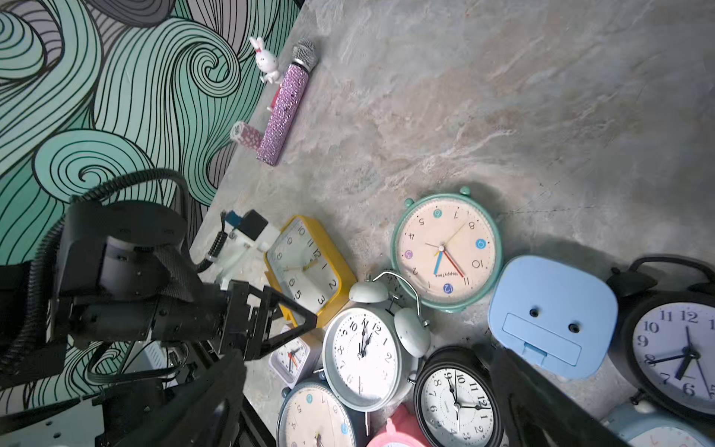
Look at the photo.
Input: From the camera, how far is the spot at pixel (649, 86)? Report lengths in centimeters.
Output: 26 cm
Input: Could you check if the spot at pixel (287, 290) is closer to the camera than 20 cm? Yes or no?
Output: no
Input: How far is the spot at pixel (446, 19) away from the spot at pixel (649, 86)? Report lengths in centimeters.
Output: 27 cm
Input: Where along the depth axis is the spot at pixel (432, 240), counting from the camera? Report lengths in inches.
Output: 12 in
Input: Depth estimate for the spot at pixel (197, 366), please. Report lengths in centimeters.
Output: 48 cm
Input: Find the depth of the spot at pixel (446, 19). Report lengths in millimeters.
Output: 397 mm
